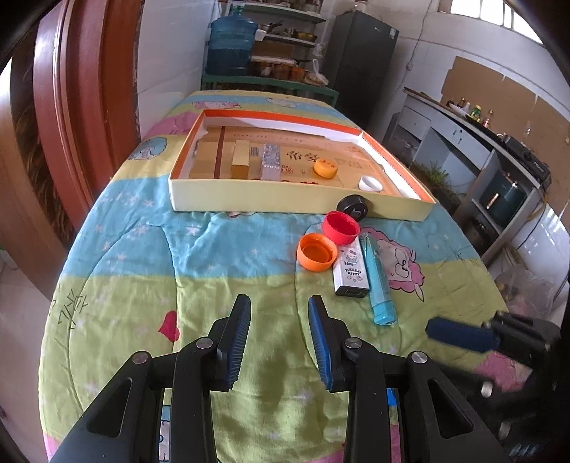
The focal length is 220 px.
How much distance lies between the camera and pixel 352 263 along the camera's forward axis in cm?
16.1

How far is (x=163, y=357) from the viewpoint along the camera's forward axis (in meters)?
0.071

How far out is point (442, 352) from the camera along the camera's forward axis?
128mm

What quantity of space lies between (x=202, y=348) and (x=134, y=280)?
90mm

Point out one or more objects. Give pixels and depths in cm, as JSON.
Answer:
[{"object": "black cap", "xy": [355, 208], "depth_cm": 19.5}, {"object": "orange cap", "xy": [316, 252], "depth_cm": 16.9}, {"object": "white Hello Kitty box", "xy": [348, 269], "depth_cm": 15.7}, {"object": "quilt", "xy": [142, 271], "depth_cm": 13.2}, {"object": "red cap", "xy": [340, 227], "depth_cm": 17.9}, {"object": "tray", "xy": [257, 199], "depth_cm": 18.2}]

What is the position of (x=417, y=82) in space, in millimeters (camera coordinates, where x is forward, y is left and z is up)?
(1442, -1379, 1632)

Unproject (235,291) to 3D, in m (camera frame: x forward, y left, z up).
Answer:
(0.139, 0.030, -0.031)

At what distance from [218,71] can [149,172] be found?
3.718ft

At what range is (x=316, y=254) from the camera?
0.553 ft

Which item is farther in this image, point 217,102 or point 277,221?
point 217,102

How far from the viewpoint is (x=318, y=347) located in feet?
0.276

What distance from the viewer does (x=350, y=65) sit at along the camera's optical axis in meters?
1.595

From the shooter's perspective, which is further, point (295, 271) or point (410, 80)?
point (410, 80)

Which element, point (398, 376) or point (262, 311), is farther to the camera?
point (262, 311)

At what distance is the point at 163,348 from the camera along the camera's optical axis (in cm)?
10.4

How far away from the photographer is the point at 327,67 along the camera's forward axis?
1.732m

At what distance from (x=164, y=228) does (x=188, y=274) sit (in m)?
0.052

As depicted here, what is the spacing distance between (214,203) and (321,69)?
8.329 feet
